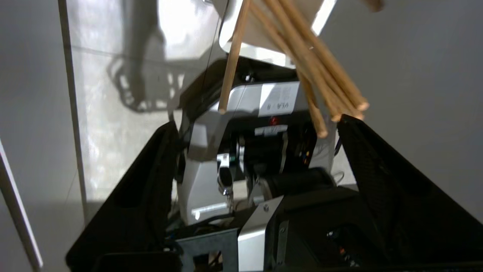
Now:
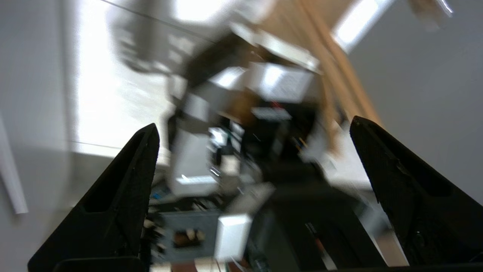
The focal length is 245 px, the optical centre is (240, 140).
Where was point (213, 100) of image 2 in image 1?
[213, 125]
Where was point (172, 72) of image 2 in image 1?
[172, 108]
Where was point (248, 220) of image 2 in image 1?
[264, 232]
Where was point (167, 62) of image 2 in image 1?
[166, 99]
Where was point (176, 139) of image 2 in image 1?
[185, 171]
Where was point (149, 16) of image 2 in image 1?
[144, 60]
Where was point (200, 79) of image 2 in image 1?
[198, 106]
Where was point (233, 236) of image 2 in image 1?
[252, 252]
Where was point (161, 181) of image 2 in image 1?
[176, 215]
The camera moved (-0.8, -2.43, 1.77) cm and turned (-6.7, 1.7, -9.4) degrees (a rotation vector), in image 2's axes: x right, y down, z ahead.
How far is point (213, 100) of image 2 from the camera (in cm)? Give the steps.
Match in image 1: (213, 125)
Lens distortion: small
With the camera's turn undone = (213, 125) rotated by (6.7, -1.7, 9.4) degrees = (210, 91)
Parallax in y = 91 − 100 = -9 px, too small to triangulate
Estimated depth ≈ 60.5 cm
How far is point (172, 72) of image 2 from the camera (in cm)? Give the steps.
Match in image 1: (172, 108)
Lens distortion: small
With the camera's turn undone = (172, 108) rotated by (6.7, -1.7, 9.4) degrees = (171, 66)
Parallax in y = 66 − 72 = -6 px, too small to triangulate
Estimated depth ≈ 79.5 cm
